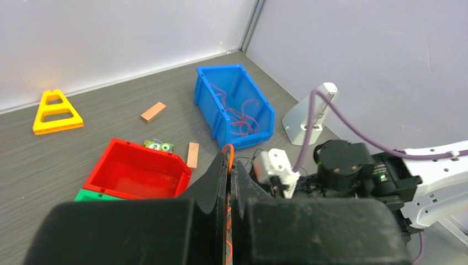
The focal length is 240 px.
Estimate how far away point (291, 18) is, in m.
0.850
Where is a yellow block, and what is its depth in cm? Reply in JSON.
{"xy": [43, 127], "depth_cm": 52.8}
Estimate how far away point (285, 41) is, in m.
0.902
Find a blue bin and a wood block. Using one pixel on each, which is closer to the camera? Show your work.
Blue bin: at (228, 77), depth ~ 74.5 cm
Wood block: at (155, 110), depth ~ 65.9 cm
Compare the depths: 65.9 < 74.5
Answer: wood block
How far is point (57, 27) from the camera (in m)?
0.516
